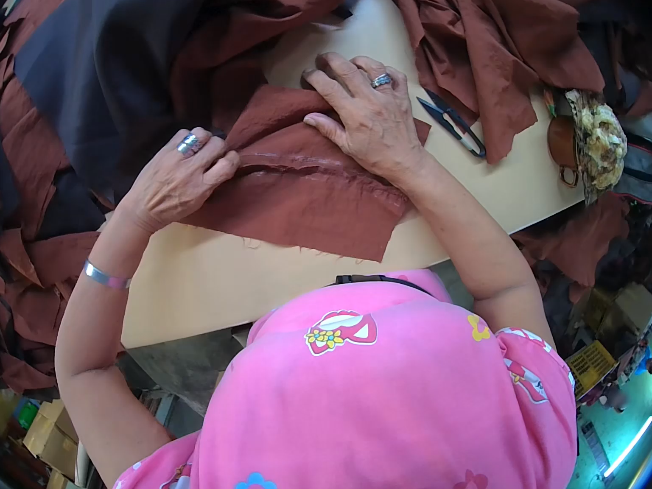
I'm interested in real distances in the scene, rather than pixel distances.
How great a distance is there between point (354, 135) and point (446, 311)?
0.557 feet

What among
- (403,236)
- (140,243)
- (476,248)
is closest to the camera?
(140,243)

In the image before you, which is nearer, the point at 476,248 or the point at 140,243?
the point at 140,243

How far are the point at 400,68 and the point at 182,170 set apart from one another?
22.8cm

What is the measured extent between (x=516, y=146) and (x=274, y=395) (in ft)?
1.240

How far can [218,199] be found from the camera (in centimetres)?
25.2

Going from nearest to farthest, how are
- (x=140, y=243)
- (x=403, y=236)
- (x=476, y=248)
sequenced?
(x=140, y=243) < (x=476, y=248) < (x=403, y=236)

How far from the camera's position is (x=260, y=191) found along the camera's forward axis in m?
0.252

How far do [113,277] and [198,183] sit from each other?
123 millimetres

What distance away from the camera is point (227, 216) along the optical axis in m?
0.263

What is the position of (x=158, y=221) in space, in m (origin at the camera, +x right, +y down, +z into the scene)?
(-0.156, -0.023, 0.207)

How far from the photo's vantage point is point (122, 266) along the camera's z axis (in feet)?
0.619

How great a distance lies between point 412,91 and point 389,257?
0.191 metres

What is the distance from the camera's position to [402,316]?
19.8cm

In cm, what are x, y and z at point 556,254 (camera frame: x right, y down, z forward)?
(54.0, 1.5, 42.6)

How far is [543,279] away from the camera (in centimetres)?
49.0

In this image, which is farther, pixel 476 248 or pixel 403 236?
pixel 403 236

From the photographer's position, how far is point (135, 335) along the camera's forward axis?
330 millimetres

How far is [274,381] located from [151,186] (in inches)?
7.58

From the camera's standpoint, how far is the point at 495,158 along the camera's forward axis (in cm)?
23.8

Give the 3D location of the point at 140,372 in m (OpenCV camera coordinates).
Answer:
(-1.587, 1.104, 1.614)

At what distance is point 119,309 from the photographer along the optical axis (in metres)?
0.190
